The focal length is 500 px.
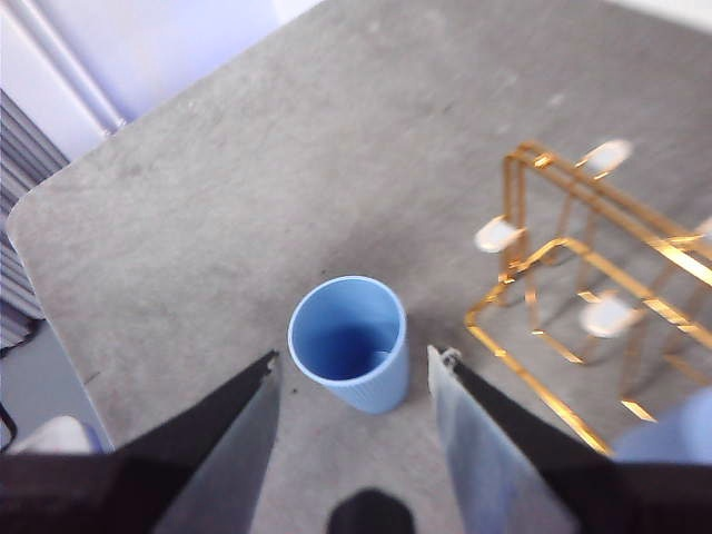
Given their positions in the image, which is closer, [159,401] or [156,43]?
[159,401]

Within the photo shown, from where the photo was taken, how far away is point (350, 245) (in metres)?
0.513

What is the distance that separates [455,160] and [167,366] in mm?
361

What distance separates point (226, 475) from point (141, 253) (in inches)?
20.89

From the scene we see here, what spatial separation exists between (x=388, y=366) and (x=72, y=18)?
1219 mm

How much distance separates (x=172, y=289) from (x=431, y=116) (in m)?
0.349

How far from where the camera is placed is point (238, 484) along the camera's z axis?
96 mm

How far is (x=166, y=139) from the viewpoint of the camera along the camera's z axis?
2.184 feet

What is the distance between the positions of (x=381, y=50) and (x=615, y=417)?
20.85 inches

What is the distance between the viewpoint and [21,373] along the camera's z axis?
4.958 ft

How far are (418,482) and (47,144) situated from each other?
1.315 m

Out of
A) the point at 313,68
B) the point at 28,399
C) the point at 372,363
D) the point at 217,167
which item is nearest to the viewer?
the point at 372,363

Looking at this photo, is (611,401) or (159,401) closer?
(611,401)

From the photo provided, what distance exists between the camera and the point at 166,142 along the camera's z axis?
2.174 ft

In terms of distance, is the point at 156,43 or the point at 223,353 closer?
the point at 223,353

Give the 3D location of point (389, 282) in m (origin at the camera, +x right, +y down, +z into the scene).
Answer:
(0.024, 0.016, 0.481)

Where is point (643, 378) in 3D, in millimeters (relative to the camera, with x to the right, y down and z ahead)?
(213, 87, 386)

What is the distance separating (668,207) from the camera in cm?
46.1

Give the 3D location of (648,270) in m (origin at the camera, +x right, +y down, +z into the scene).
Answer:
(0.242, 0.005, 0.432)

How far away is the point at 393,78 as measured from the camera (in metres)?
0.640

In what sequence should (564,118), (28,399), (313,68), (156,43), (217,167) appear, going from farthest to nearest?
(28,399) → (156,43) → (313,68) → (217,167) → (564,118)

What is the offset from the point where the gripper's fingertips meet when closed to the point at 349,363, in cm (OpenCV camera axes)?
(-1.3, 6.0, 30.6)

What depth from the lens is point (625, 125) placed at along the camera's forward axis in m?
0.522

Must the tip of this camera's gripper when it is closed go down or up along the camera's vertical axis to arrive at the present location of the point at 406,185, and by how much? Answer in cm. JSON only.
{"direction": "up", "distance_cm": 11.2}

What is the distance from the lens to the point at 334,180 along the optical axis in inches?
22.28

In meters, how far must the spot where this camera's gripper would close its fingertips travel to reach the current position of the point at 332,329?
0.271

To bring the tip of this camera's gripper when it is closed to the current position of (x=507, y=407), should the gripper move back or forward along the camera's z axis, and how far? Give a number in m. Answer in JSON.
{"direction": "back", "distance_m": 0.034}
